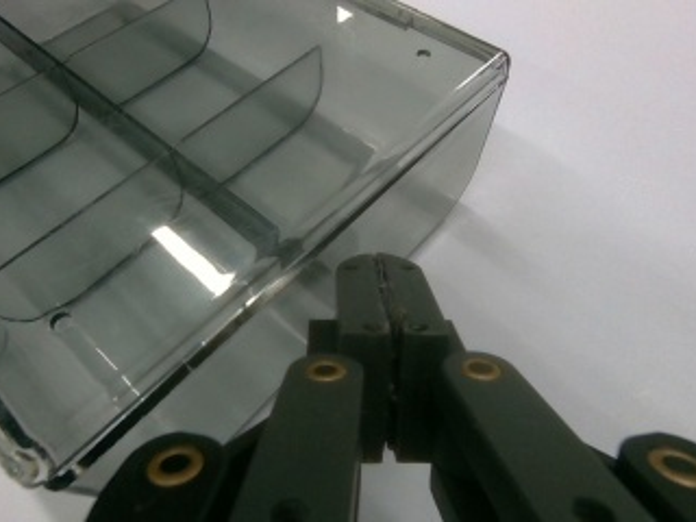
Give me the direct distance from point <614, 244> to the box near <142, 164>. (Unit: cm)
15.4 cm.

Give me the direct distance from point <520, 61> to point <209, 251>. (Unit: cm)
14.4 cm.

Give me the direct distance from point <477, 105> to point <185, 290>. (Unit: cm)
9.0 cm.

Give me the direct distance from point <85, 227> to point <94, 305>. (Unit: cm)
2.9 cm.

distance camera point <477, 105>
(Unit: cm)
11.3 cm.

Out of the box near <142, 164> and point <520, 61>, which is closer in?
The box near <142, 164>.

